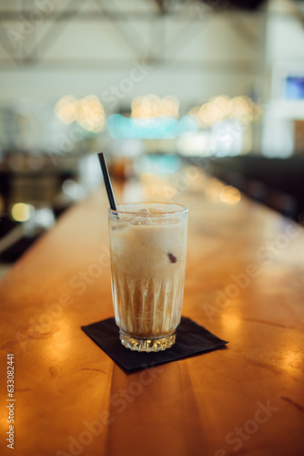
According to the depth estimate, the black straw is 62.3cm from the camera.
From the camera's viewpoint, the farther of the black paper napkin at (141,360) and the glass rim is the glass rim.
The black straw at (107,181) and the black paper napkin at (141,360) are 18.1cm apart.
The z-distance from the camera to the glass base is 60.2cm.
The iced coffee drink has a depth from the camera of 60.4cm.
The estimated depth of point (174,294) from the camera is 62.1cm.
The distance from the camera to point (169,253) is 60.8cm.
